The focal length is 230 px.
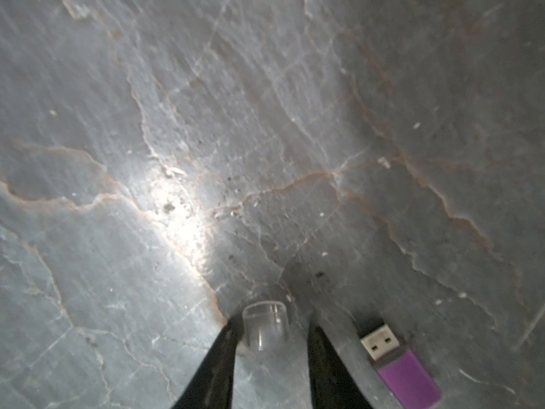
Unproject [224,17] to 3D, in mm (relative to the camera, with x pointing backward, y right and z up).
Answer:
(-66, -14, 50)

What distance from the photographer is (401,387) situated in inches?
3.67

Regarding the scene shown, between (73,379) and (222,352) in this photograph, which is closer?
(222,352)

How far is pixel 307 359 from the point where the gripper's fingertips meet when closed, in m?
0.018

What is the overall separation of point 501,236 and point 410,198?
3.9 centimetres

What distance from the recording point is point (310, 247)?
85 mm

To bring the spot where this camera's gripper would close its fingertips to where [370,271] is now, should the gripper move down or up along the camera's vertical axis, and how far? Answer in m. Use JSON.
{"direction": "up", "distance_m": 0.027}

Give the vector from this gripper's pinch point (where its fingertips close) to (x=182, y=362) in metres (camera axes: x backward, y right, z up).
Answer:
(-0.003, -0.040, -0.012)

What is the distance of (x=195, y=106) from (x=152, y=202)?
0.034 meters

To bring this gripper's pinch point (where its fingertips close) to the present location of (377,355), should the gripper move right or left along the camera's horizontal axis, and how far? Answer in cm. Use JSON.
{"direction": "right", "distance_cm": 4.1}

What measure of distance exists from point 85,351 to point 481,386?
175 millimetres

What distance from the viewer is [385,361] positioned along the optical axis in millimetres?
91

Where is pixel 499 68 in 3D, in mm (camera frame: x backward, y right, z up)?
(-69, 70, 39)

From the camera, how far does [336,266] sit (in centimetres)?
8.7

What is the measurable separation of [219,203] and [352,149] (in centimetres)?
4.8

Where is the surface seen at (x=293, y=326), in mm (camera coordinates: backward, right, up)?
(-94, 9, -46)

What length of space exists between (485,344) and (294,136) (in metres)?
0.117

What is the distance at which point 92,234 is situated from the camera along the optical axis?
3.27 inches

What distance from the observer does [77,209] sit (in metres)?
0.080

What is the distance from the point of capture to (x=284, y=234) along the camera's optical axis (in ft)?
0.273

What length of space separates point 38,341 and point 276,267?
0.103 m

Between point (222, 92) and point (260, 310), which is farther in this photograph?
point (260, 310)

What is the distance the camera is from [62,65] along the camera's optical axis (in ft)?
0.226

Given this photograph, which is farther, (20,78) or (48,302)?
(48,302)

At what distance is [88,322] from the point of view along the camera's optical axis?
0.093 m
